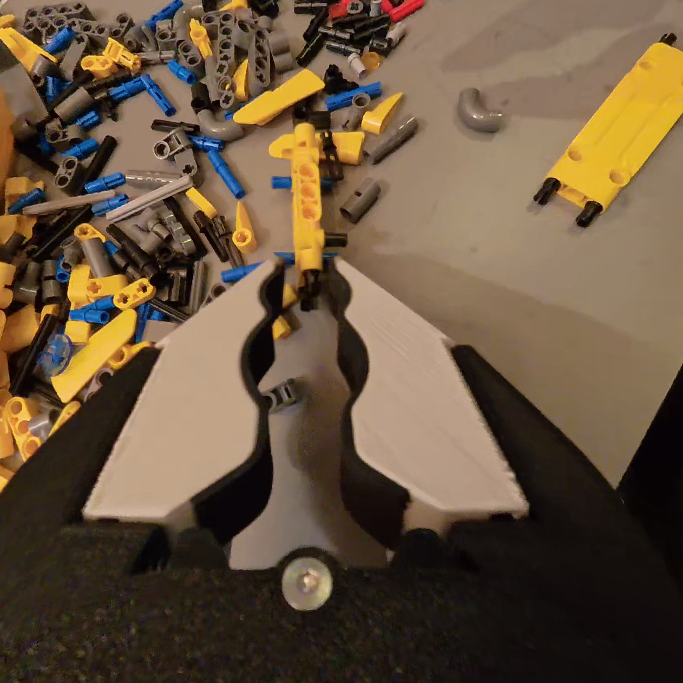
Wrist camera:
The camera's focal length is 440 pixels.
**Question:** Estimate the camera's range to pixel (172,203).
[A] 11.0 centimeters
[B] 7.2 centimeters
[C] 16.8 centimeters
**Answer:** [C] 16.8 centimeters

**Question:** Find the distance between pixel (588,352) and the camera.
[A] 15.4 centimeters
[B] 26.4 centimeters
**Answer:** [A] 15.4 centimeters

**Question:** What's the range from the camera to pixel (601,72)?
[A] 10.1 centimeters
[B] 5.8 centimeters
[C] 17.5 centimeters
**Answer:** [C] 17.5 centimeters

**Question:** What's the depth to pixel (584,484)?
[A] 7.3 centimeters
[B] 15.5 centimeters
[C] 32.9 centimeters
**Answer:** [A] 7.3 centimeters

